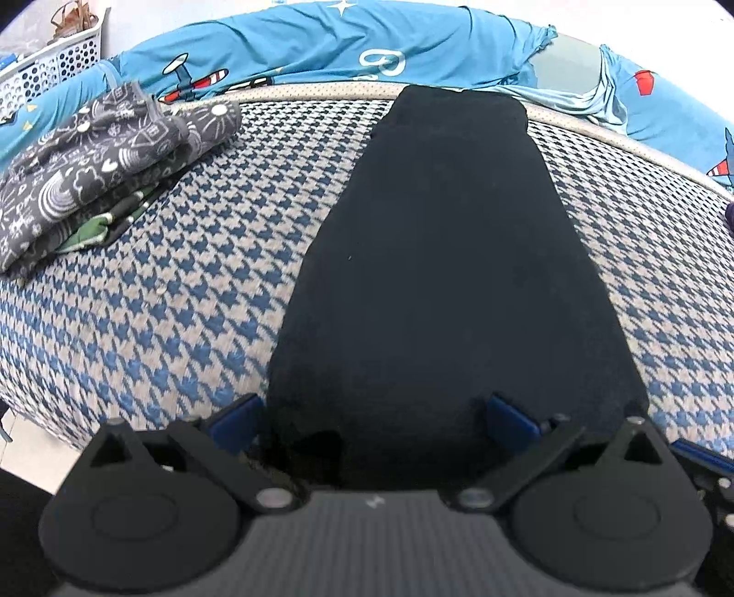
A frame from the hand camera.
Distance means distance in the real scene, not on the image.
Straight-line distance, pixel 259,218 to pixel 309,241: 2.4 inches.
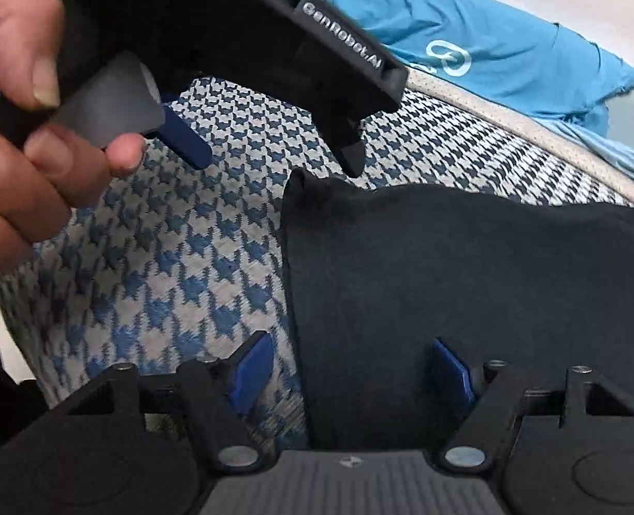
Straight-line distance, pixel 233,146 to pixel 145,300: 6.8 inches.
